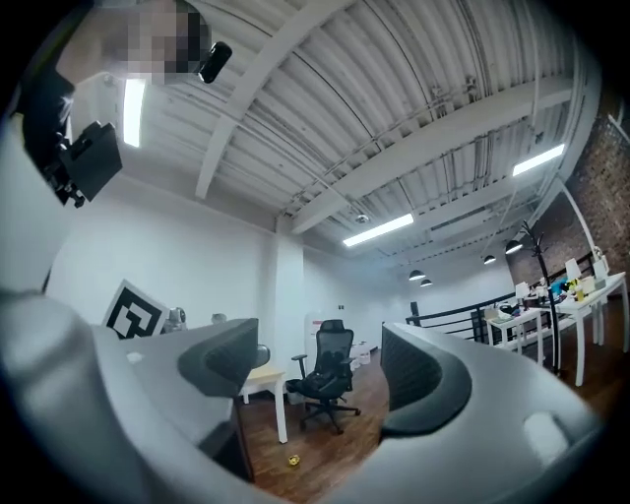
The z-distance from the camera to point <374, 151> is 1587 millimeters.
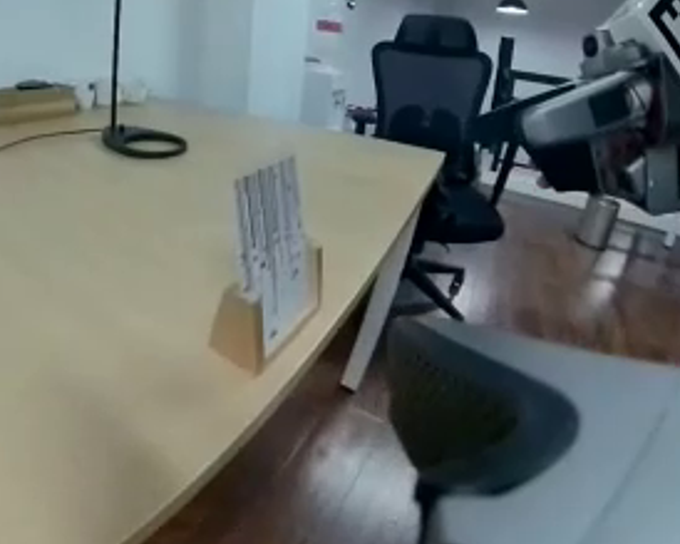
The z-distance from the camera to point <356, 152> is 812 millimeters.
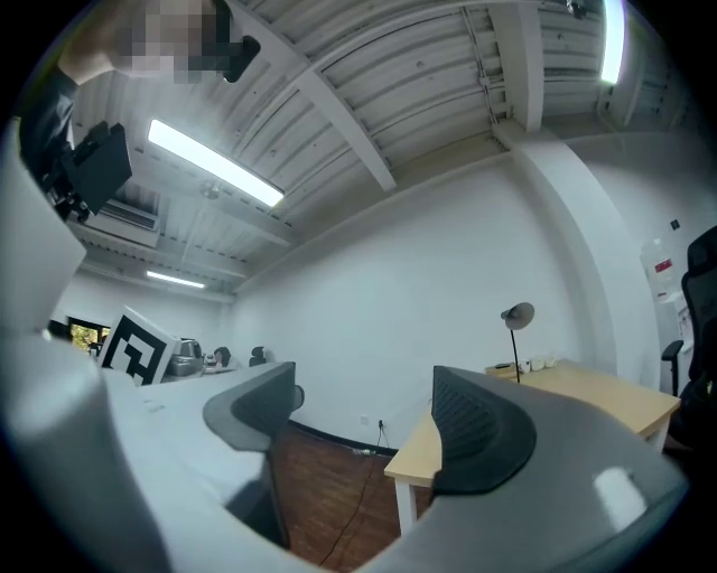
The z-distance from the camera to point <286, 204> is 2118 millimeters.
